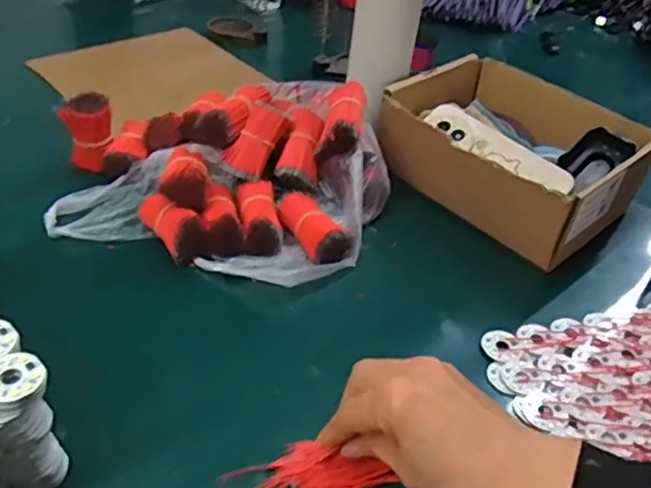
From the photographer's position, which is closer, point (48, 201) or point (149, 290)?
point (149, 290)

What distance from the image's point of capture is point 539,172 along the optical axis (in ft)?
2.01

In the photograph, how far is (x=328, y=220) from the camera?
21.76 inches

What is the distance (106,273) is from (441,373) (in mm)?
286

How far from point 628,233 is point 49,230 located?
0.53 metres

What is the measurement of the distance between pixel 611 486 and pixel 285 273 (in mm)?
282

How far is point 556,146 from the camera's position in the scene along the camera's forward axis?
2.198 ft

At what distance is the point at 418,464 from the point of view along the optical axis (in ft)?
1.10

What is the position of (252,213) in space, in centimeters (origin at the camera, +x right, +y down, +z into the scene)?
(-6.1, -2.6, 55.2)

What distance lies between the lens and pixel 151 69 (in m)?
0.80

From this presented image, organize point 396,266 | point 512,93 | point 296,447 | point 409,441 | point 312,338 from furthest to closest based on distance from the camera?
point 512,93
point 396,266
point 312,338
point 296,447
point 409,441

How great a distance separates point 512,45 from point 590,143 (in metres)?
0.42

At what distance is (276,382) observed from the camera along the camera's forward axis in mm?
462

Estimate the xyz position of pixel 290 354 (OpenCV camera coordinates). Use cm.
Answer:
(-2.5, 8.0, 48.1)

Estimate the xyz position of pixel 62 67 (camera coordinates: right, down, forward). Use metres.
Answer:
(-0.309, -0.207, 0.774)

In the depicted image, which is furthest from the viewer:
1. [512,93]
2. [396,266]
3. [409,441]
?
[512,93]

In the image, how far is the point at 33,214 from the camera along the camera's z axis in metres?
0.55

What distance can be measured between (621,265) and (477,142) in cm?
17.3

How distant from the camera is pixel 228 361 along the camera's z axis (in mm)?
471

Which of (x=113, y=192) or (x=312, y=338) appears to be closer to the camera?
(x=312, y=338)

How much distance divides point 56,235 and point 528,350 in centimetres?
38.4

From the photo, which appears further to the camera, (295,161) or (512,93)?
(512,93)

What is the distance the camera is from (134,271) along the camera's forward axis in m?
0.52
